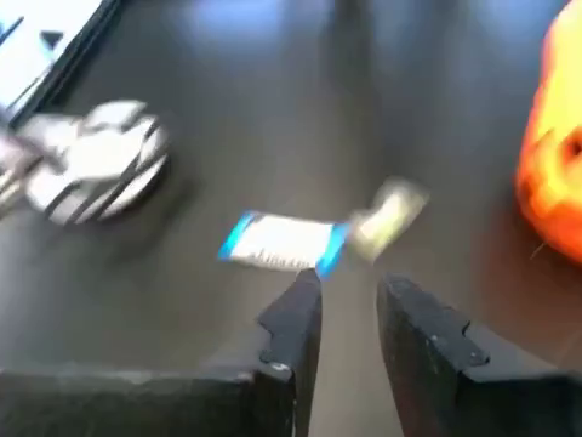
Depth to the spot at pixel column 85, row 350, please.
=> 11.9 inches
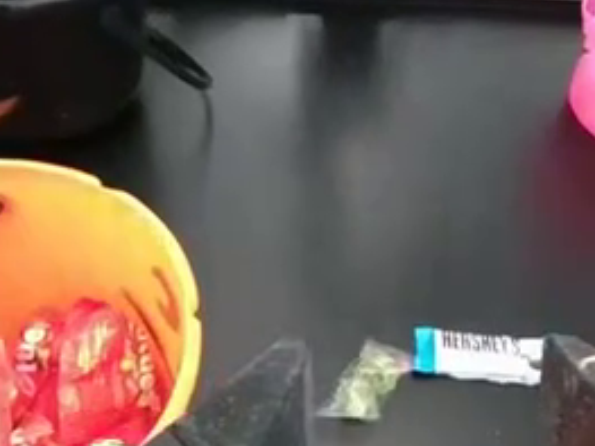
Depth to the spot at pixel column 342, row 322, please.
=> 18.2 inches
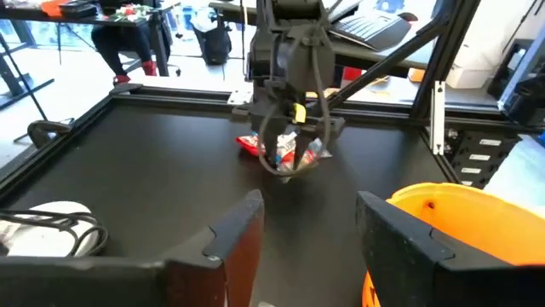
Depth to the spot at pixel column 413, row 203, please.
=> 10.9 inches
